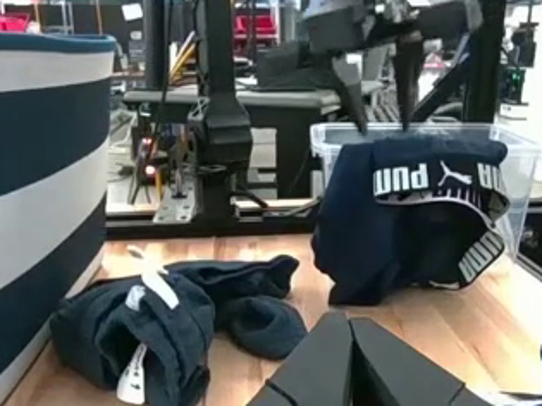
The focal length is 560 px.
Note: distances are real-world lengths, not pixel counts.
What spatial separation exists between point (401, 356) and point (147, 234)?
823 millimetres

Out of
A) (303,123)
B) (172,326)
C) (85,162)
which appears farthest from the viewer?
(303,123)

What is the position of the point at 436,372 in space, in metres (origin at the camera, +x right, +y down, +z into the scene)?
(0.023, 0.024, 0.076)

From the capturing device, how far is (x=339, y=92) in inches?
20.95

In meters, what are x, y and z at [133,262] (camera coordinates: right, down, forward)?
(-0.189, 0.083, 0.777)

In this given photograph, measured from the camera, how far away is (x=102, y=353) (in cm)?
43.7

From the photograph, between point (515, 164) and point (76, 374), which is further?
point (515, 164)

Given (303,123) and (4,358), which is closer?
(4,358)

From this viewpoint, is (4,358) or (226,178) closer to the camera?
(4,358)

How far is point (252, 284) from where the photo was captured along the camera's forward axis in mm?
570

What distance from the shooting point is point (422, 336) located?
0.556m

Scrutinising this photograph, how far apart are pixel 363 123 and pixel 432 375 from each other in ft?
1.626

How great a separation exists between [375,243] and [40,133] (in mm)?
348

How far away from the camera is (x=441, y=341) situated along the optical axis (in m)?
0.545

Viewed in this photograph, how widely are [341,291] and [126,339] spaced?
0.264 meters

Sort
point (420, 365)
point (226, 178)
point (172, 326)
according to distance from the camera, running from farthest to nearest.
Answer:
1. point (226, 178)
2. point (172, 326)
3. point (420, 365)

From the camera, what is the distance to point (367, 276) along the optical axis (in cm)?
61.2

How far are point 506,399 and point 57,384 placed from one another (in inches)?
15.22

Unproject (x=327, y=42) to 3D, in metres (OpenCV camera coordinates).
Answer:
(0.050, -0.138, 0.487)

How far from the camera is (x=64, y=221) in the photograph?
1.799 feet

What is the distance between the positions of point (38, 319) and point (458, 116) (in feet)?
2.393

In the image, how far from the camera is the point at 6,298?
44.7 cm

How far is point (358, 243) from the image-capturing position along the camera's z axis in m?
0.610
